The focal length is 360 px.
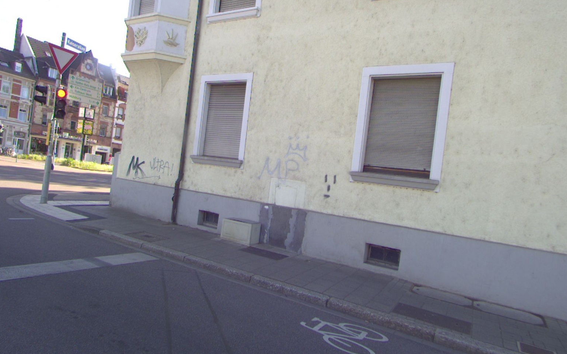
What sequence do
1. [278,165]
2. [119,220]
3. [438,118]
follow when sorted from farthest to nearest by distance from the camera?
1. [119,220]
2. [278,165]
3. [438,118]

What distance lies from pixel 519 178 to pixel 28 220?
930cm

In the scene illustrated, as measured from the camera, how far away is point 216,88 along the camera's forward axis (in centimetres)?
886

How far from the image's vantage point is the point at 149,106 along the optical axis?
967 cm

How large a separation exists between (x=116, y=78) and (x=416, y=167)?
2780 inches

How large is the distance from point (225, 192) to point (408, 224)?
403cm

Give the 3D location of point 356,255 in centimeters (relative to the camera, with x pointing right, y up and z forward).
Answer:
(133, -137, 670)

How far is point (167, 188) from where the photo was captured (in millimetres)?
9088

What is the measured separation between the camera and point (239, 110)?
8.45 m

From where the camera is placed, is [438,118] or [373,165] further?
[373,165]

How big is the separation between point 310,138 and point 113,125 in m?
66.1

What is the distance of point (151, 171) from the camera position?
9.51 m

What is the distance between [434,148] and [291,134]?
8.98 feet

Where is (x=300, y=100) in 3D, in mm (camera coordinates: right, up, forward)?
(334, 1516, 7507)

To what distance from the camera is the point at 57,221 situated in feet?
26.1

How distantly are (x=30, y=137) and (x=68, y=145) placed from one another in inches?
252

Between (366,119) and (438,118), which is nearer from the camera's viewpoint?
(438,118)

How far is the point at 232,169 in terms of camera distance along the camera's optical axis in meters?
8.24

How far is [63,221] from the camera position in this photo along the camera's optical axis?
7932mm

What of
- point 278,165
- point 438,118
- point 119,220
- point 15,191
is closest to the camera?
point 438,118

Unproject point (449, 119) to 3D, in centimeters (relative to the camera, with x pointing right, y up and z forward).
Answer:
(274, 92, 618)

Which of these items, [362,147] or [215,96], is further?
[215,96]

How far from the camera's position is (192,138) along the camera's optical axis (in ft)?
29.2
